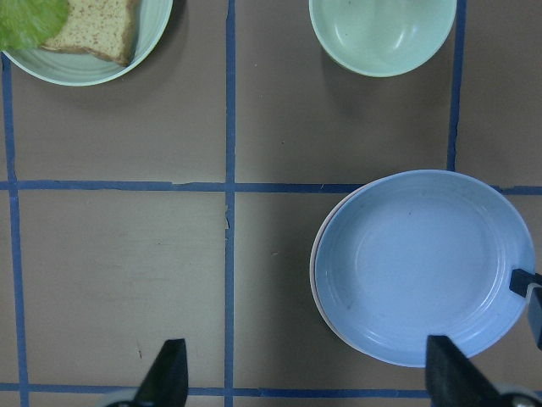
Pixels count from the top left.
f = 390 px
> If I'm looking through this camera, how far away is pixel column 363, row 35 in centimeters?
approx. 41.4 centimetres
> If I'm looking through this camera, how far away is pixel column 331, row 352 in centimeters?
approx. 45.8 centimetres
> If I'm looking through this camera, how far away is pixel column 529, row 360 in centimeters?
approx. 45.6 centimetres
> If I'm looking through this camera, how far away is pixel column 262, row 345 in centimeters?
approx. 45.8 centimetres
> If I'm looking through this camera, how far away is pixel column 520, row 165 in centimeters?
approx. 43.1 centimetres
> If I'm looking through this camera, how far away is pixel column 456, row 52 in centimeters?
approx. 42.0 centimetres
